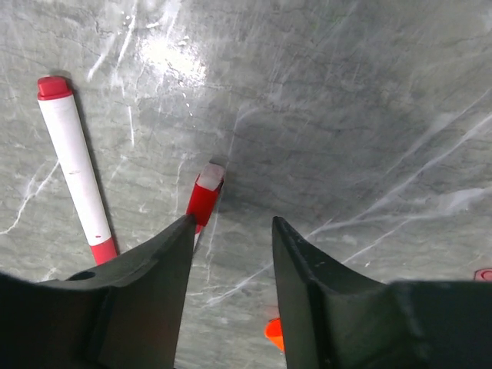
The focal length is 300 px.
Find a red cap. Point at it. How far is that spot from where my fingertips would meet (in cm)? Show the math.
Where the fingertips would meet: pixel (233, 222), depth ≈ 14.9 cm
Red cap: pixel (205, 198), depth ≈ 14.3 cm
Ahead = object depth - fingertip depth = 14.3 - 14.9 = -0.6 cm
Right of the fingertips ≈ -1.3 cm
Down from the fingertips ≈ -1.2 cm
Straight-line distance = sqrt(ahead^2 + right^2 + down^2) = sqrt((-0.6)^2 + (-1.3)^2 + (-1.2)^2) = 1.9 cm
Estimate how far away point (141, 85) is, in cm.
12.7
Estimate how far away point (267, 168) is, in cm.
14.4
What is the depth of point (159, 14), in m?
0.111
